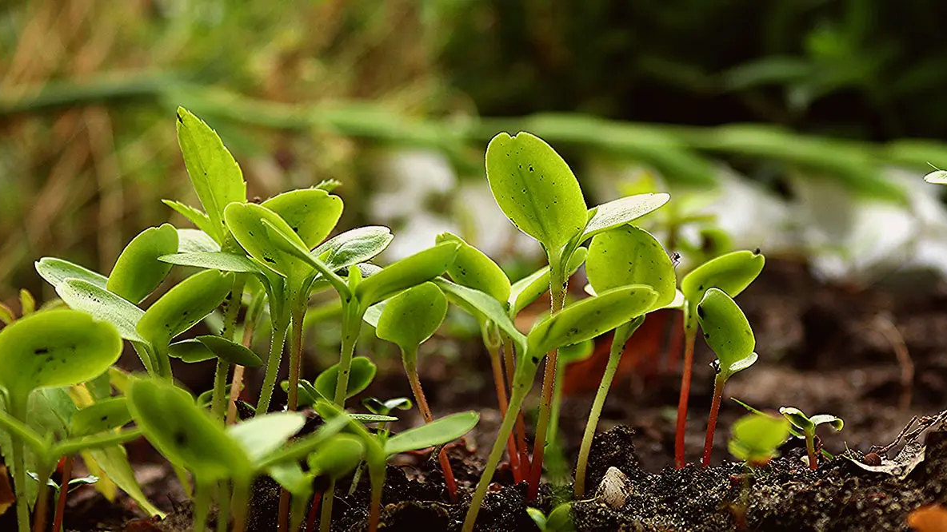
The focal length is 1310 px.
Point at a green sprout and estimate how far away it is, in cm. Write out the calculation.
Pixel: (550, 228)
Endpoints: (535, 494), (544, 141)
Apparent span = √((544 - 535)² + (494 - 141)²) = 353 px
Actual span ≈ 5.9 cm
Distance = focal length · actual span / apparent span = 1310 · 5.9 / 353 = 21.9 cm
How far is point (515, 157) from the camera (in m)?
0.22
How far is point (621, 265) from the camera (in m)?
0.23
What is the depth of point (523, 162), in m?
0.22
